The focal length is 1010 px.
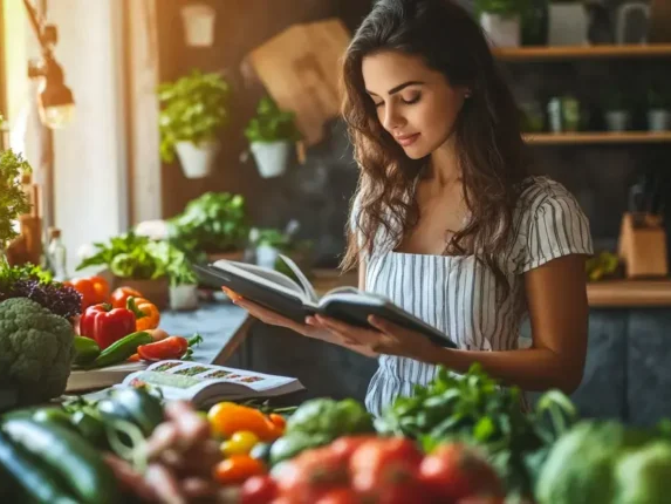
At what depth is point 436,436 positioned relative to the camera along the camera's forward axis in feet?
4.46

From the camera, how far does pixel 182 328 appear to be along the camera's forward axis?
3367mm

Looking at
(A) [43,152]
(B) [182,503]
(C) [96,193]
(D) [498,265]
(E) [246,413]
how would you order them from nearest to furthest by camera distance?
(B) [182,503] < (E) [246,413] < (D) [498,265] < (A) [43,152] < (C) [96,193]

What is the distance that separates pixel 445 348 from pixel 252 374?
0.44 metres

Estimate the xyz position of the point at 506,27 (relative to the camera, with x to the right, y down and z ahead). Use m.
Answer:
(0.77, -1.01, 4.60)

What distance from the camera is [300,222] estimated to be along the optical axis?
5.02m

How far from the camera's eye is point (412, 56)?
2224 mm

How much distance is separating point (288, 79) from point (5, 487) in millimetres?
3714

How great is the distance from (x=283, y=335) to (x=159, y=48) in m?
1.53

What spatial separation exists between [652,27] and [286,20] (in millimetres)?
1740

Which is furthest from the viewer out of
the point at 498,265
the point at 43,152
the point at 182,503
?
the point at 43,152

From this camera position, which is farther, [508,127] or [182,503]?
[508,127]

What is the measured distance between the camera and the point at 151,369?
2243 millimetres

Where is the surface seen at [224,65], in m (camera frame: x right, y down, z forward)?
(-0.55, -0.92, 4.97)

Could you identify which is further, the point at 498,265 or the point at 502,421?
the point at 498,265

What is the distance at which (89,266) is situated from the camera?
3755 millimetres

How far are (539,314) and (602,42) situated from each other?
2.84 metres

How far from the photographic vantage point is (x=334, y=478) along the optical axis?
1.10m

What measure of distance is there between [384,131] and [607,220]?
2813mm

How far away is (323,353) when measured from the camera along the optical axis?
429 cm

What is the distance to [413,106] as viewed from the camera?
2.25 m

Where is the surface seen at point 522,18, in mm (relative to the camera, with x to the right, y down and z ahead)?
(849, -1060, 4627)

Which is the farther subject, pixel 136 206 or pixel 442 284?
pixel 136 206
